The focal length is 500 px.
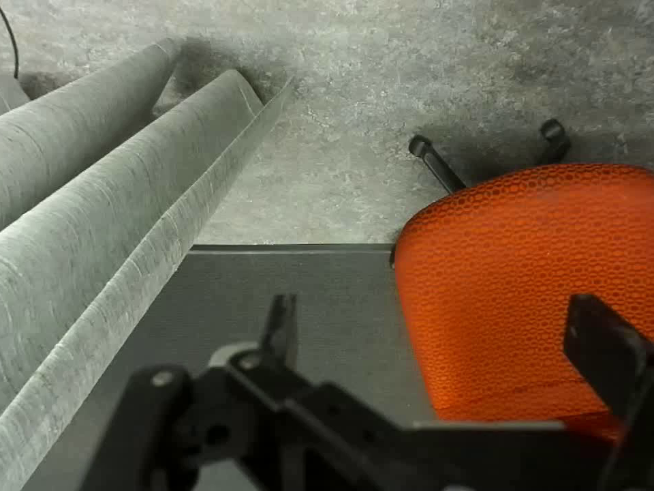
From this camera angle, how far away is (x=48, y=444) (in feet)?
1.263

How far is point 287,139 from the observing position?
141.8 cm

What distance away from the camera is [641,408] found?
3.58 inches

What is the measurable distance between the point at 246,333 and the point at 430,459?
5.626 ft

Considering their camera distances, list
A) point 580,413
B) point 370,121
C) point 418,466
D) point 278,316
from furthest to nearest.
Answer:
1. point 370,121
2. point 580,413
3. point 278,316
4. point 418,466

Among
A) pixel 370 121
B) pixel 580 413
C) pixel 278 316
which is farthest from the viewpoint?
pixel 370 121

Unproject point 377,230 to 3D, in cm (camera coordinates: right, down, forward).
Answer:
(15.3, -4.5, 152.8)

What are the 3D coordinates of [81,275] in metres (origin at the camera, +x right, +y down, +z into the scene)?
(-0.255, 0.032, 0.522)

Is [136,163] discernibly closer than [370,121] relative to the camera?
Yes

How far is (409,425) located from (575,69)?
1.318m

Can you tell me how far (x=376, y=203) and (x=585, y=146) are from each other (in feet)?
1.924

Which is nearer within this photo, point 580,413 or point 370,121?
point 580,413

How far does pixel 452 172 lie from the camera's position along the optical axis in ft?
4.357

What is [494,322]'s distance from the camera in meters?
0.951

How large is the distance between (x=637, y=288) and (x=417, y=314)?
1.288 ft

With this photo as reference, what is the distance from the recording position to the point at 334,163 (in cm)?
143.9

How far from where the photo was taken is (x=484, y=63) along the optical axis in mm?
1270

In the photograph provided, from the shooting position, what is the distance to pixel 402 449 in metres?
0.080

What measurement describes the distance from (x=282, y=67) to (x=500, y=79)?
56.8 centimetres

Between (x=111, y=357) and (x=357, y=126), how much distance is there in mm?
1046

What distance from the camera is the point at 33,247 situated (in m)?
0.463

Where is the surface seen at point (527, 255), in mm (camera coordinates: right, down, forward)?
(358, 18, 889)

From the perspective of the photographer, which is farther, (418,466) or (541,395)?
(541,395)
